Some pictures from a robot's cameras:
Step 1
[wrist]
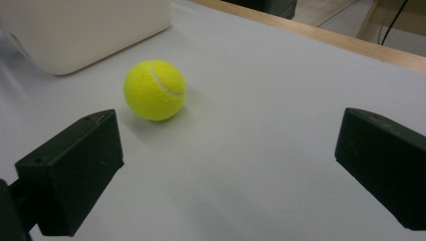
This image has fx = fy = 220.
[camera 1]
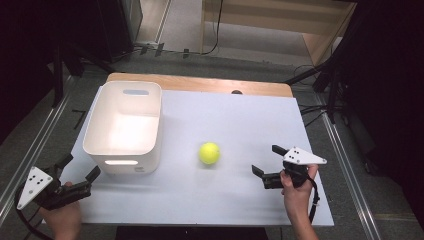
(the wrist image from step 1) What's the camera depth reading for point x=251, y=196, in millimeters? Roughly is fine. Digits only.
188
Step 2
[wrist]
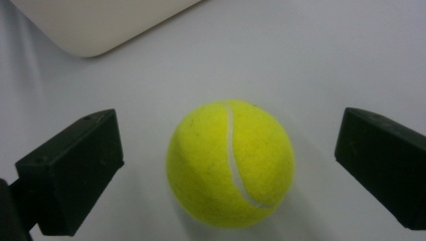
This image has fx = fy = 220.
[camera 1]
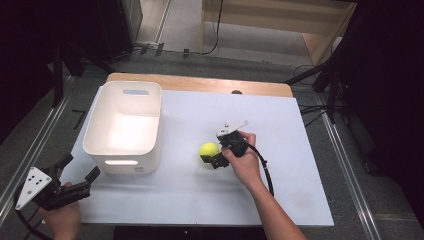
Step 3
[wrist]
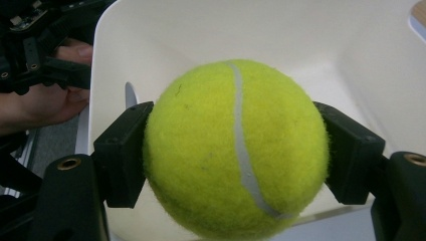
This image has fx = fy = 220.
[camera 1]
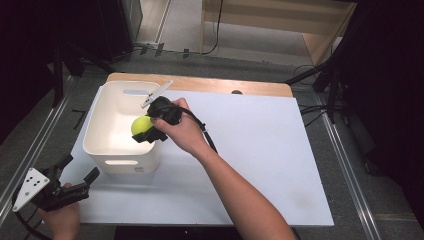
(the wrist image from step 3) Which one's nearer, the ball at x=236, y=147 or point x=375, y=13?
ball at x=236, y=147
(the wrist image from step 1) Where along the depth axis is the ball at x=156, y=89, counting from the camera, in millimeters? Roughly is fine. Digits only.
210
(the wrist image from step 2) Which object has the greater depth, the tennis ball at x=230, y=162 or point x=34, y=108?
point x=34, y=108
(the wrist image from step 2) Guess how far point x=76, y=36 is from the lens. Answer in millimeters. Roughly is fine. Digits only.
180
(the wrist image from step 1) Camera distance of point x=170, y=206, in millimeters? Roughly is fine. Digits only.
183
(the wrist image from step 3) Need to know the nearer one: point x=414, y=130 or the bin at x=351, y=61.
point x=414, y=130
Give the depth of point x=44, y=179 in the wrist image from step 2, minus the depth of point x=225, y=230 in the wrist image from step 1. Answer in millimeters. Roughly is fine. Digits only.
-114
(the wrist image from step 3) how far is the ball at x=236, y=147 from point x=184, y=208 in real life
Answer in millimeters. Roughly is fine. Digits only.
26
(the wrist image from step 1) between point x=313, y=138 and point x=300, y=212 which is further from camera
point x=313, y=138
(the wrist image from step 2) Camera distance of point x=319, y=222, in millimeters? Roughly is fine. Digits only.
128
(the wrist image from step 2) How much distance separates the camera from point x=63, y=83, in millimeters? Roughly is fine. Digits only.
203
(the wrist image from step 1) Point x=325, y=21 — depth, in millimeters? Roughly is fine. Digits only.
1972
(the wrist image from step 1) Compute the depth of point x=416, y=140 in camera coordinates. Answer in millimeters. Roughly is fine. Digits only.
65
